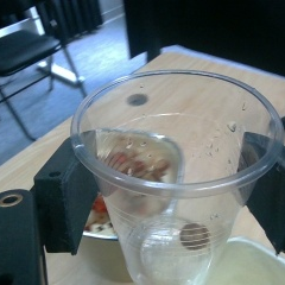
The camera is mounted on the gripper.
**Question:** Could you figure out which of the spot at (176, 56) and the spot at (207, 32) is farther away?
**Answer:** the spot at (207, 32)

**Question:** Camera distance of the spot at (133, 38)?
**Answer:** 5.1 feet

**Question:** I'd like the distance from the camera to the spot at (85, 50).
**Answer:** 7.3 feet

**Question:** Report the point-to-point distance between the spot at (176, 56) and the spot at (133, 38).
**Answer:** 3.0 feet

